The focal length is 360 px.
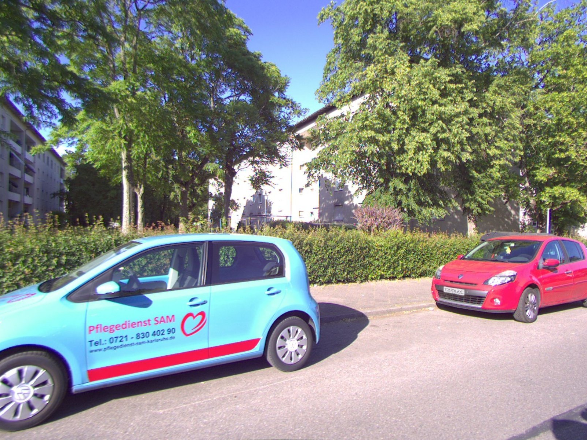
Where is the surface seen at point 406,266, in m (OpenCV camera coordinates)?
(3.36, 1.34, 10.88)

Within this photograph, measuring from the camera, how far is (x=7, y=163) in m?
37.7

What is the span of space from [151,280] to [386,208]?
14.4 metres

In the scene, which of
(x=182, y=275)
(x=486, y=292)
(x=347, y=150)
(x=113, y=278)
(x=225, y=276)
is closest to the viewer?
(x=113, y=278)

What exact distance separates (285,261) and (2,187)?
145 feet

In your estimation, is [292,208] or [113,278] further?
[292,208]

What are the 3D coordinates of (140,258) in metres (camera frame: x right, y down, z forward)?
(-1.44, 0.35, 3.36)

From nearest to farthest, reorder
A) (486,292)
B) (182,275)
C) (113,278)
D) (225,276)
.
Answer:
(113,278), (182,275), (225,276), (486,292)

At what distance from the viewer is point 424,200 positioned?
18010 millimetres

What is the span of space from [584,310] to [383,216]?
1014 cm

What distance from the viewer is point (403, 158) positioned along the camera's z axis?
16149 millimetres

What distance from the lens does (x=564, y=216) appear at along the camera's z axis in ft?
111

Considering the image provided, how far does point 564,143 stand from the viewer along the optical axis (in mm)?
21605

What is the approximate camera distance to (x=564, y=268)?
7157 mm

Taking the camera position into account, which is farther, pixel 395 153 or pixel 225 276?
pixel 395 153

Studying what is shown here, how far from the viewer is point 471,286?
643cm

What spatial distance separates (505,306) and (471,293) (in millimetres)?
536

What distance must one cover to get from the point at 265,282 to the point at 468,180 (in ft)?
62.5

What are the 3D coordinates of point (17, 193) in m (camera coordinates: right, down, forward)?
(-33.03, -3.09, 42.27)

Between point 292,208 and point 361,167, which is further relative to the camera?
point 292,208

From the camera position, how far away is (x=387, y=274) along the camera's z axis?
10448 mm

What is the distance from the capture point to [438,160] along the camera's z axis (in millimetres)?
16806

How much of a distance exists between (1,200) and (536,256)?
45395 millimetres
